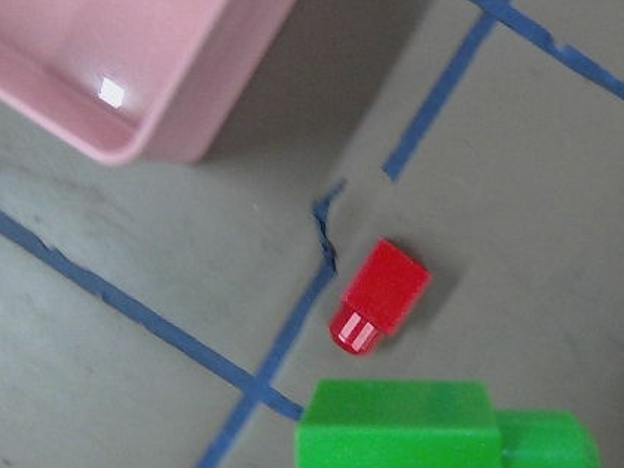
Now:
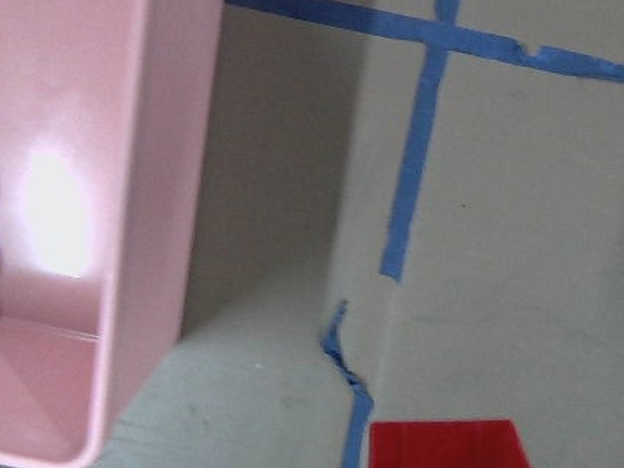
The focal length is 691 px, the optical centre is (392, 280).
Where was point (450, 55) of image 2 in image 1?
[498, 25]
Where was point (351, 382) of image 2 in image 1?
[325, 248]
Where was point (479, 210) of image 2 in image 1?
[476, 148]
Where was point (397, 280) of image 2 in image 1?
[393, 179]
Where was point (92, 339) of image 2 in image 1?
[132, 132]
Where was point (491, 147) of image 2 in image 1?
[502, 104]
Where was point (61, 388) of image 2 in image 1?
[107, 134]
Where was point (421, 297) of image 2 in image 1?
[406, 200]
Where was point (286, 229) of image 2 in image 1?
[322, 106]
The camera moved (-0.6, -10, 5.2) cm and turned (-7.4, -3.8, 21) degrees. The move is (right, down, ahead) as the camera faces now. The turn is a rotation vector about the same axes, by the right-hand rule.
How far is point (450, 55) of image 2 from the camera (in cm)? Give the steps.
Match in image 1: (498, 25)
Lens distortion: small
Corrected for the turn = (498, 25) rotated by (7.4, 3.8, -21) degrees = (430, -115)
Disparity in y = -115 - 55 = -170 px
Pixels from centre = -115 - 280 = -395 px
Depth = (focal length * move down - pixels from centre * move ahead) / disparity = (691 * (-10) - (-395) * 5.2) / (-170) = (-6910 - (-2054)) / (-170) = -4856 / (-170) = 28.6 cm
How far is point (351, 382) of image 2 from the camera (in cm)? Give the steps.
Match in image 1: (325, 248)
Lens distortion: small
Corrected for the turn = (325, 248) rotated by (7.4, 3.8, -21) degrees = (346, 178)
Disparity in y = 178 - 382 = -204 px
Pixels from centre = 178 - 280 = -102 px
Depth = (focal length * move down - pixels from centre * move ahead) / disparity = (691 * (-10) - (-102) * 5.2) / (-204) = (-6910 - (-530.4)) / (-204) = -6379.6 / (-204) = 31.3 cm
